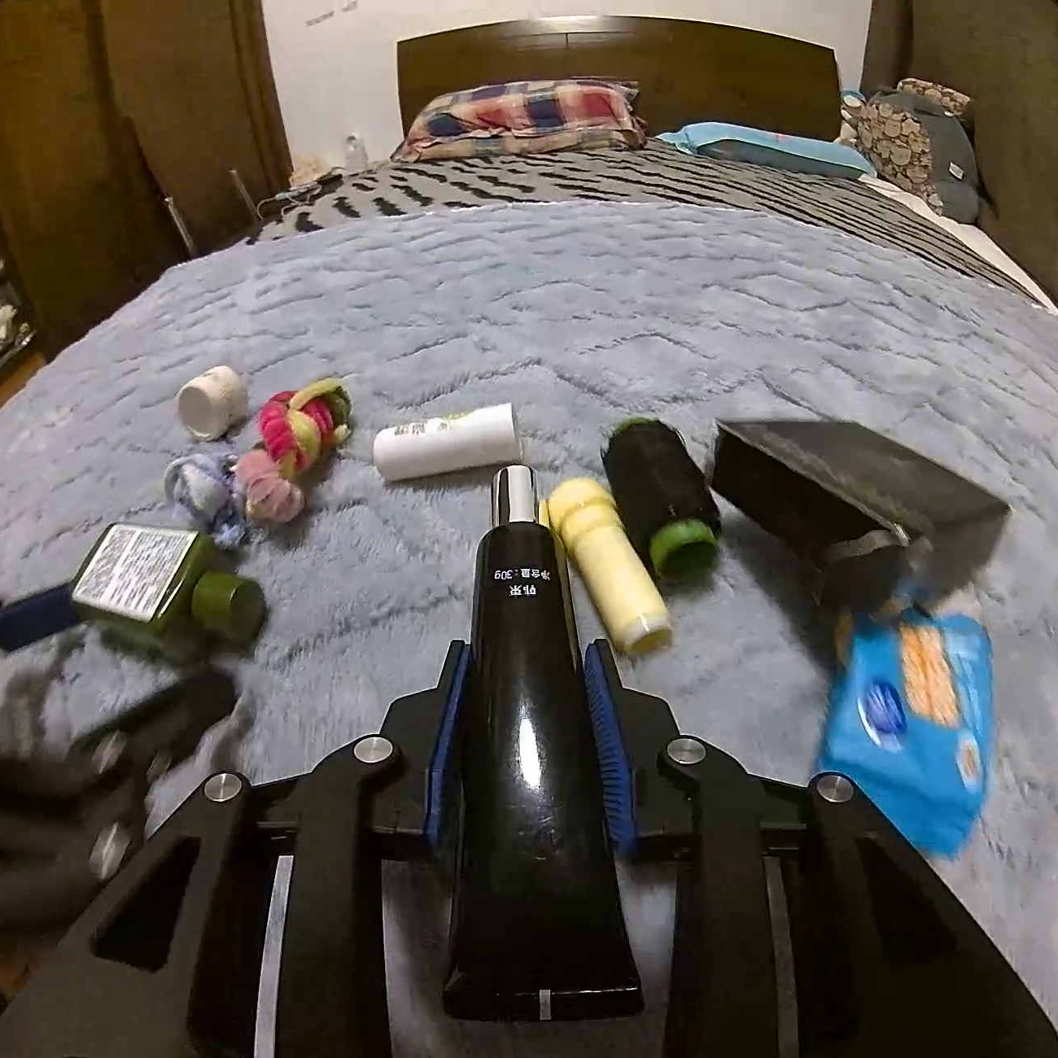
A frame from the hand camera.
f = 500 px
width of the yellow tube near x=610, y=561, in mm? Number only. 16
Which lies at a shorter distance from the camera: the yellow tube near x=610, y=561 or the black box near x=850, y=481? black box
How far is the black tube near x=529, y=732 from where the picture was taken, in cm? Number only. 9.4
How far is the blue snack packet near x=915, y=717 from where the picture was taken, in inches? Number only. 2.9
